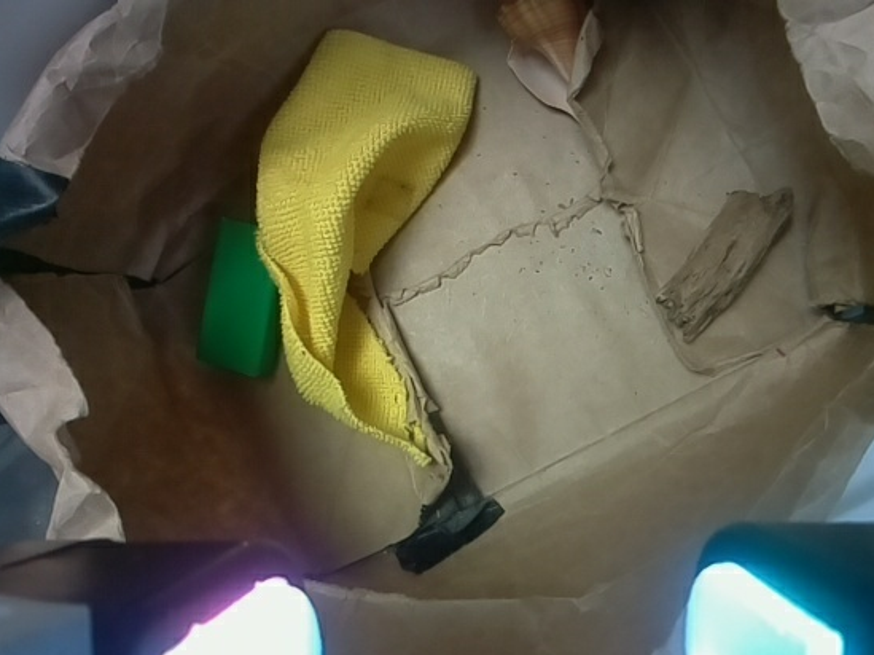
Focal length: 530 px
1. A mislabeled point sits on the wood chip near [725, 263] although it was supposed to mark the green block near [239, 300]. Is the mistake an offset to the right or left?
right
2. Sweeping your eyes across from the right edge, would the green block near [239, 300] be seen after or before the midpoint?
after
